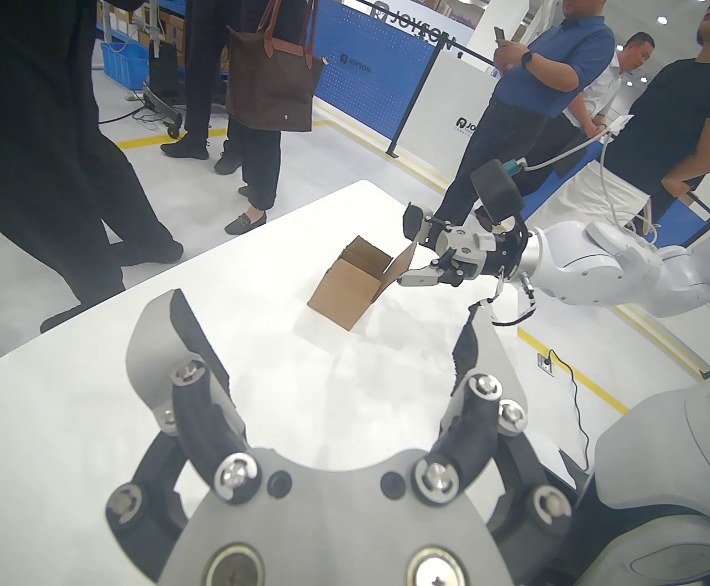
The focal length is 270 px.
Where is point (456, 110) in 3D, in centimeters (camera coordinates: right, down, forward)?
(120.9, -192.8, 264.4)

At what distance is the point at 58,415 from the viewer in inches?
8.98

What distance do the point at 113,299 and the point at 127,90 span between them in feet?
9.161

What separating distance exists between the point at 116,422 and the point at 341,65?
3.888 metres

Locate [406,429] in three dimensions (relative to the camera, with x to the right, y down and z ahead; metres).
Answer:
(0.093, 0.183, 0.367)

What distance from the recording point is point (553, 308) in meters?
2.124

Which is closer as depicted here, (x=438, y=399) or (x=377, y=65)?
(x=438, y=399)

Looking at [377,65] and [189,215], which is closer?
[189,215]

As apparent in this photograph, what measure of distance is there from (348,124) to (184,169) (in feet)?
8.201

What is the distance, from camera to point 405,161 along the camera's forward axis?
3.156 metres

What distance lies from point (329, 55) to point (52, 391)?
3964 mm

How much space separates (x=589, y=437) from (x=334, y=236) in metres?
1.812

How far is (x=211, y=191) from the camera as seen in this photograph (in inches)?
60.36

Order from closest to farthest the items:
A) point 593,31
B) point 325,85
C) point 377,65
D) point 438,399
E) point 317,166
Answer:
1. point 438,399
2. point 593,31
3. point 317,166
4. point 377,65
5. point 325,85

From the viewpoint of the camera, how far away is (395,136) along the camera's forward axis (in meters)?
3.037

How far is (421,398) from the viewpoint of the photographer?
41.0 centimetres

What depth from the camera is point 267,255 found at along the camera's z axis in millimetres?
481

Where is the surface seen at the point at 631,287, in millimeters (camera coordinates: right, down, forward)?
(357, -12, 300)

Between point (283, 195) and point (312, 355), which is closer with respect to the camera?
point (312, 355)

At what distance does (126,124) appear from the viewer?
169.4cm

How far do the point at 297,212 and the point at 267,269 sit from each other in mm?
205

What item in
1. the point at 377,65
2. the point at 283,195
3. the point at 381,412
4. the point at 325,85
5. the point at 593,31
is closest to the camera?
the point at 381,412

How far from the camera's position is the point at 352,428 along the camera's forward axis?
0.338 meters
